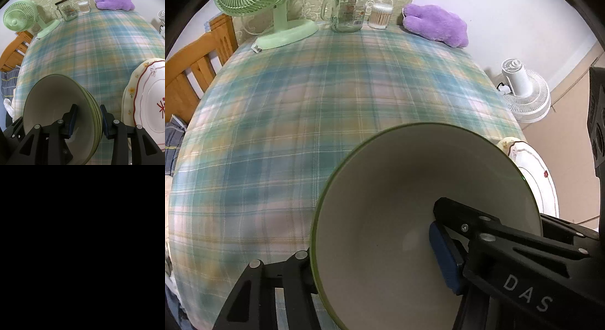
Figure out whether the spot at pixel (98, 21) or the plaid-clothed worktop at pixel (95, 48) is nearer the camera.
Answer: That's the plaid-clothed worktop at pixel (95, 48).
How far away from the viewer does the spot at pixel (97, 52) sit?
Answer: Roughly 20.0 centimetres.
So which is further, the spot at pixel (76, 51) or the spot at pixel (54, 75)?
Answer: The spot at pixel (76, 51) sits farther back.
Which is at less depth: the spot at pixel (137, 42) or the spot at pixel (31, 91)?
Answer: The spot at pixel (31, 91), it seems.
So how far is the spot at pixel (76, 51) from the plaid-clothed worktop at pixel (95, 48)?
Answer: 5.6 centimetres or so.
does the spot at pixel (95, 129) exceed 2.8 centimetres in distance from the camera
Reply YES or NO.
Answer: YES.
